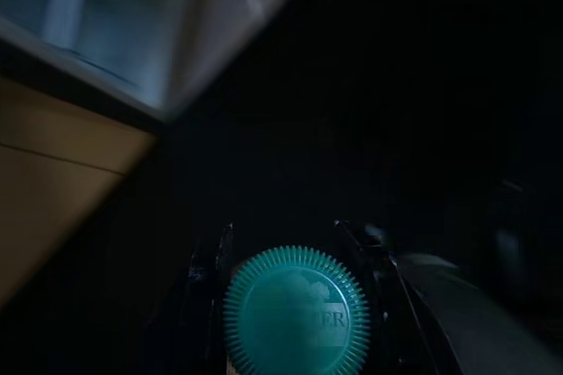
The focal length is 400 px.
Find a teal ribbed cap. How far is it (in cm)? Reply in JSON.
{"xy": [296, 325], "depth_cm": 7.4}
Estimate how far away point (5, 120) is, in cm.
78.4
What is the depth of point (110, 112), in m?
0.486
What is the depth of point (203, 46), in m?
0.652
